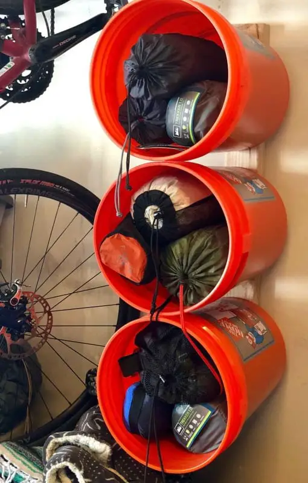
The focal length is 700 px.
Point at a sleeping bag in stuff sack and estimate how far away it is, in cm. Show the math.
Position in the image: (172, 64)
Edge pixels: (125, 73), (225, 55)
Span in pixels = √((225 − 125)² + (73 − 55)²) = 102 px
True span ≈ 18.7 cm
Distance = focal length × true span / span in pixels = 700 × 18.7 / 102 = 128.3 cm
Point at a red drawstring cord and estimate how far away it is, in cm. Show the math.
Position in the image: (194, 343)
Edge pixels: (180, 284), (220, 393)
Span in pixels = √((220 − 180)² + (393 − 284)²) = 116 px
True span ≈ 21.9 cm
Distance = focal length × true span / span in pixels = 700 × 21.9 / 116 = 132.2 cm
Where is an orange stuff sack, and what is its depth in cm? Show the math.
Position in the image: (128, 253)
Edge pixels: (115, 230), (145, 283)
Span in pixels = √((145 − 115)² + (283 − 230)²) = 61 px
True span ≈ 11.8 cm
Distance = focal length × true span / span in pixels = 700 × 11.8 / 61 = 135.4 cm
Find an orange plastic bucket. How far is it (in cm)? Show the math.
Position in the image: (240, 215)
Edge pixels: (95, 246), (284, 214)
Span in pixels = √((284 − 95)² + (246 − 214)²) = 192 px
True span ≈ 37.8 cm
Distance = focal length × true span / span in pixels = 700 × 37.8 / 192 = 137.8 cm
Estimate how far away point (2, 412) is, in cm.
170.2
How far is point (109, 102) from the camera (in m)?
1.397
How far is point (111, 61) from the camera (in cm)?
139.7
